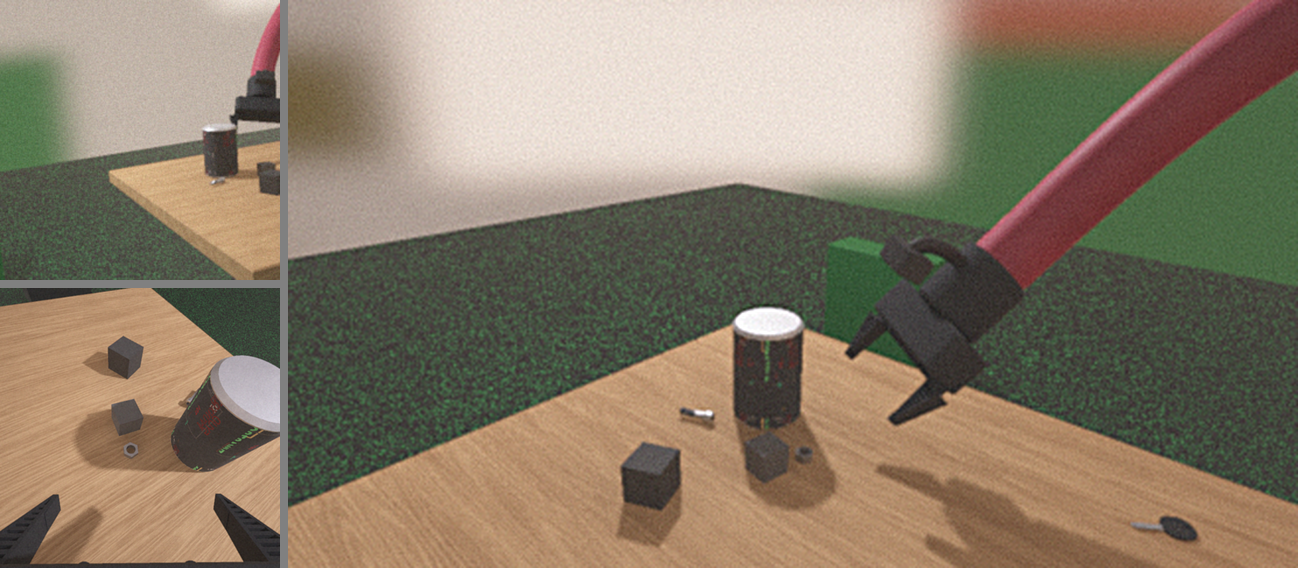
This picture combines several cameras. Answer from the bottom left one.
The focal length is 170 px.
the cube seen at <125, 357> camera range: 0.23 m.
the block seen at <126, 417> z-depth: 0.19 m.
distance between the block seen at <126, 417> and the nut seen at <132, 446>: 0.04 m.
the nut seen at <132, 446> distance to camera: 0.20 m.
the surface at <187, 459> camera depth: 0.19 m.
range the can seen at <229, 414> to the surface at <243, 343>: 2.45 m.
